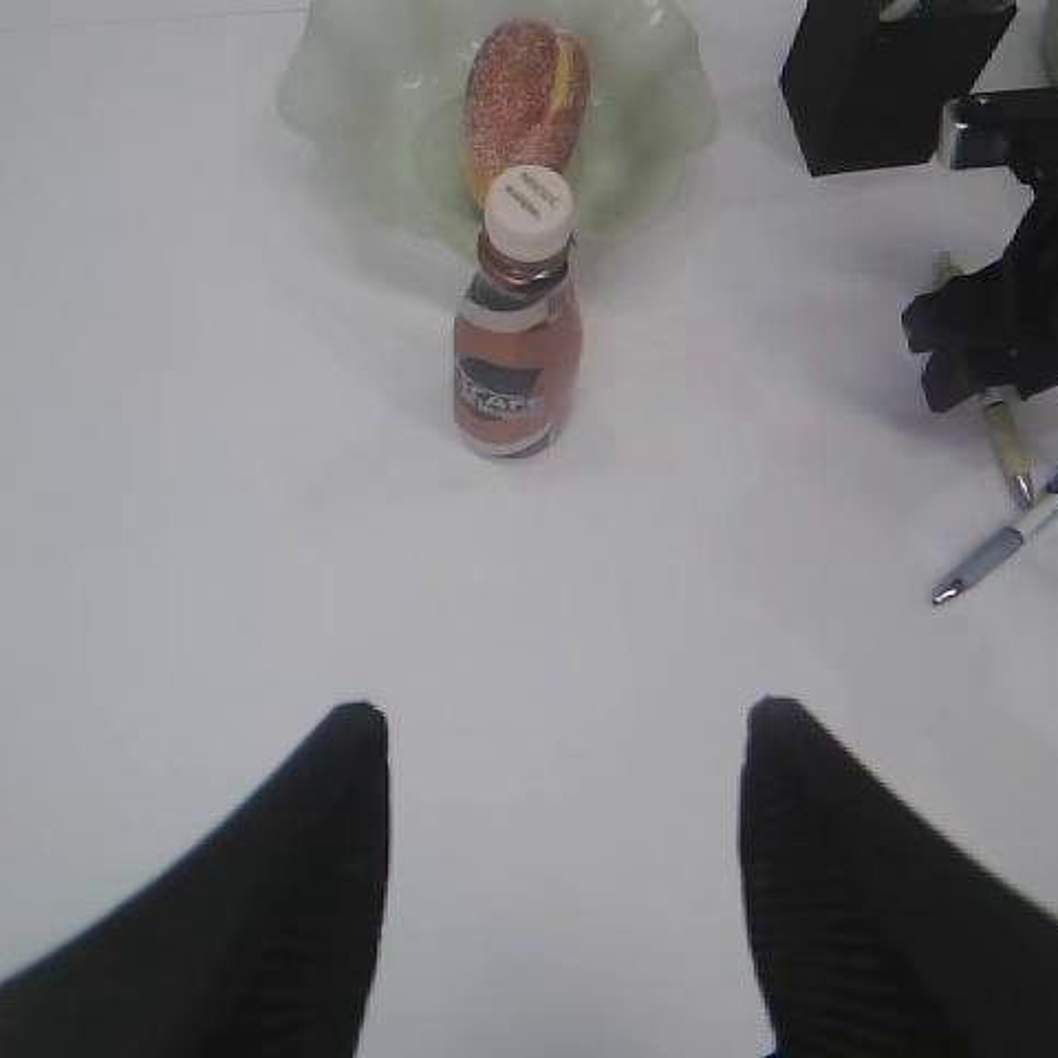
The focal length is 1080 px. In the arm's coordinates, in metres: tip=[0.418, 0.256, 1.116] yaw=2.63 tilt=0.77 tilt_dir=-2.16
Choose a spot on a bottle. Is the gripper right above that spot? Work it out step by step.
Bottle: pixel (516, 318)
Where the gripper would land: (482, 904)
Error right in the image ≈ 0.002 m
Error up in the image ≈ 0.212 m
Image right, in the arm's axes = (cos(yaw), sin(yaw)) = (cos(2.63), sin(2.63)) = (-0.872, 0.490)
Image up, in the arm's axes = (-sin(yaw), cos(yaw)) = (-0.490, -0.872)
Move = error right × image right + error up × image up = 0.002 × (-0.872, 0.490) + 0.212 × (-0.490, -0.872) = (-0.106, -0.184) m
New position = tip + move = (0.418, 0.256) + (-0.106, -0.184) = (0.312, 0.072) m
Length of the move = √((-0.106)² + (-0.184)²) = 0.212 m
Lined up (within 0.02 m)? 0.212 ≥ 0.02, so no
